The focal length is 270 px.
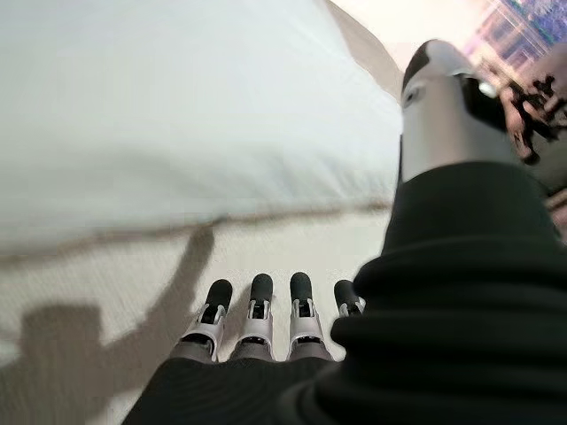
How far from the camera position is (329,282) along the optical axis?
0.233 m

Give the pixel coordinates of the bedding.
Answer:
[178, 105]
